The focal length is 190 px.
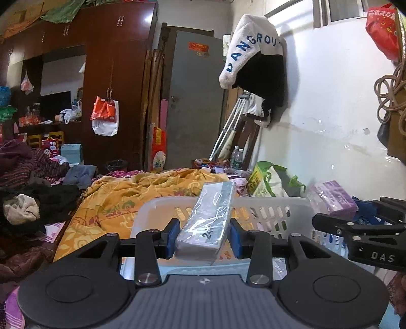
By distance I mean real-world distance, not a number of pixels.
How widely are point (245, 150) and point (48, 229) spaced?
1525mm

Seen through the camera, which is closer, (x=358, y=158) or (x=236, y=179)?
(x=358, y=158)

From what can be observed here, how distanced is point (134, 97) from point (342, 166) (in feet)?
6.919

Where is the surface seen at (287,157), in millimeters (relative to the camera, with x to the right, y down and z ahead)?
(557, -150, 1157)

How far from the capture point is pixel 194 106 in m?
2.444

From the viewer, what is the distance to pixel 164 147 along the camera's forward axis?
97.21 inches

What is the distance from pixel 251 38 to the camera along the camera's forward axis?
901mm

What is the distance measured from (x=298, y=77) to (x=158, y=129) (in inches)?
71.66

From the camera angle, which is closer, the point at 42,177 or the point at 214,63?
the point at 42,177

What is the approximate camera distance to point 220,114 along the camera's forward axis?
100.98 inches

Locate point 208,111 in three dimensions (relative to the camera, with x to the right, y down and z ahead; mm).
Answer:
(74, -944, 2510)

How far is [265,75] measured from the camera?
1062 mm

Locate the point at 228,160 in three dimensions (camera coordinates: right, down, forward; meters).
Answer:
(0.242, -0.177, 1.755)

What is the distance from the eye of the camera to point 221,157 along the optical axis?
5.981 feet

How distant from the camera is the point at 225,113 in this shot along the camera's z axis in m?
2.555

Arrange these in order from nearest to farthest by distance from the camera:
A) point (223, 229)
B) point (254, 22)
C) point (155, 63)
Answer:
point (223, 229) < point (254, 22) < point (155, 63)

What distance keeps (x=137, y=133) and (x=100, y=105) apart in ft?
1.911

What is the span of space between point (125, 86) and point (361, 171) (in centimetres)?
228.7

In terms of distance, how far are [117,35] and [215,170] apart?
6.454ft

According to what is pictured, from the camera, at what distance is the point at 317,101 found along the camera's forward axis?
0.845 metres

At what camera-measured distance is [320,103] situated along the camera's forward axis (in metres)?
0.819

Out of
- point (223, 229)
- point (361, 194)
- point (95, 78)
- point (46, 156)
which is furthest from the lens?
point (95, 78)

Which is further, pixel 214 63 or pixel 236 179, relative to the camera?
pixel 214 63
